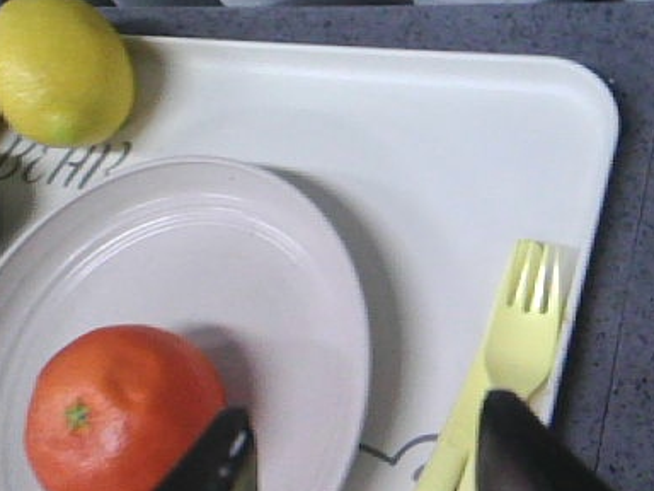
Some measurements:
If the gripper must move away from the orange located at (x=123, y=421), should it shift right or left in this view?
right
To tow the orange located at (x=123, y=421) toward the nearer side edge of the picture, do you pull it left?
yes
